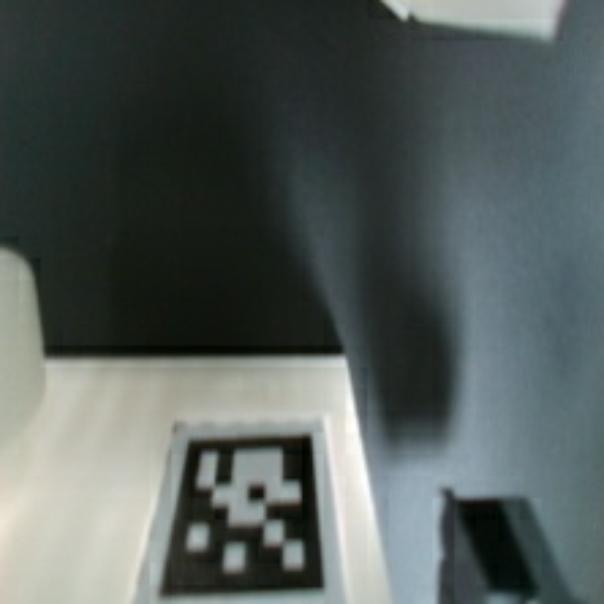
[request] Tell me the distance between the camera and pixel (417,559). Say it as you would aloud.
[reply] Ten centimetres.
[request] At what distance from the camera does pixel (409,58) appear? Say it as you would aloud.
[reply] Seven centimetres.
[request] which of pixel (257,564) and pixel (439,153) does the camera see from farther away
[reply] Pixel (439,153).
[request] Give the depth of pixel (227,123) relative to the camera. Say it as you would aloud.
[reply] Eight centimetres.
[request] What's the depth to pixel (208,69)? Say it as you would aloud.
[reply] Seven centimetres.
[request] how far between pixel (183,210) and pixel (417,559)
Say it as you would aloud.
[reply] Seven centimetres.
[request] distance camera pixel (183,210)
Say it as you would aloud.
[reply] Eight centimetres.
